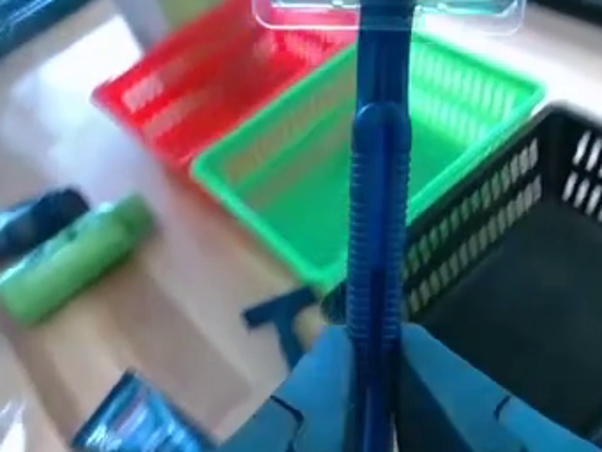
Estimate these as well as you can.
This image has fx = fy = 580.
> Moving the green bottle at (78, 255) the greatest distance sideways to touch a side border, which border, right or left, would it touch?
right
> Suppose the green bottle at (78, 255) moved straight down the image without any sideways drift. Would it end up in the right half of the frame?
no
